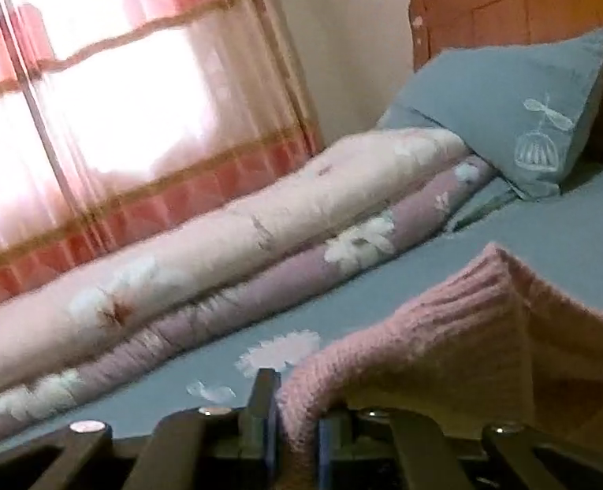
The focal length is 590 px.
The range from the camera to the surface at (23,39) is seven feet.
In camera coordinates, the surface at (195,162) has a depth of eight feet.
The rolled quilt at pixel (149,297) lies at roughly four feet from the camera.
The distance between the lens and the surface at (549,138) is four feet.
